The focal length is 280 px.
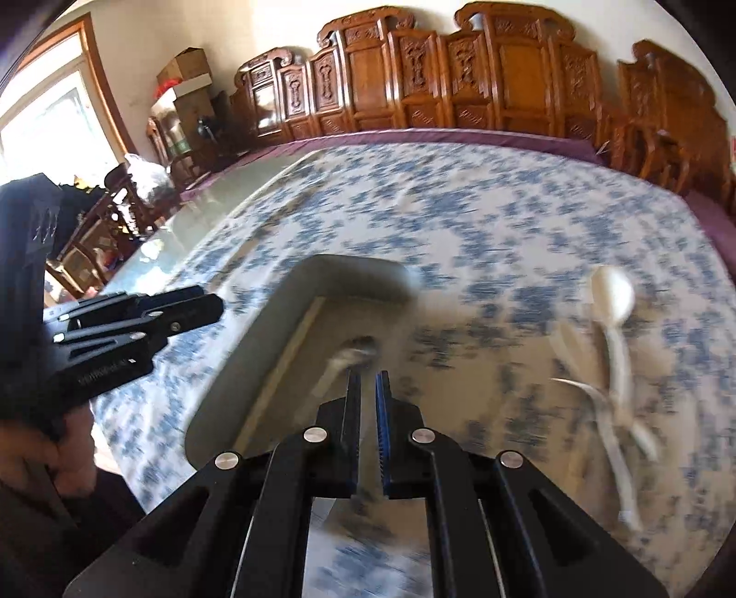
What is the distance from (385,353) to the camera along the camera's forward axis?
0.23m

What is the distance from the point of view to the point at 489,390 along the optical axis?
7.68 inches

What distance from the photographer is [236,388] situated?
0.679 feet

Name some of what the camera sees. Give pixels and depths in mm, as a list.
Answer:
- pale chopstick (279, 368): 246 mm
- metal spoon (353, 357): 237 mm
- metal tray (284, 318): 253 mm

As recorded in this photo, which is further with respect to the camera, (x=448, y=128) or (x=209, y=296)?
(x=448, y=128)

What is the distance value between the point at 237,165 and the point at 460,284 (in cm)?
156.9

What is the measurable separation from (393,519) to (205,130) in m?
2.00

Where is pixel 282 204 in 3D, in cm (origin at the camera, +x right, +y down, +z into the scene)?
(-15.8, -19.9, 49.1)

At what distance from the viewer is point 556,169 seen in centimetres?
40.1

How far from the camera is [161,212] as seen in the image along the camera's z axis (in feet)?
4.41

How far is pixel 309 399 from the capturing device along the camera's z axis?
0.22 m

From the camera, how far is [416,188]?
0.42 meters

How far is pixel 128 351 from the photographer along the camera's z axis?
89 mm

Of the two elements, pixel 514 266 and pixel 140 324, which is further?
pixel 514 266

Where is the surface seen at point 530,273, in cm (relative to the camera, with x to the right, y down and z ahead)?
(17.0, -3.8, 25.8)

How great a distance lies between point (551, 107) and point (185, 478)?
1.44 metres

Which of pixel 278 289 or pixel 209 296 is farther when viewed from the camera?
pixel 278 289

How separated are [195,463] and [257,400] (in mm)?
84
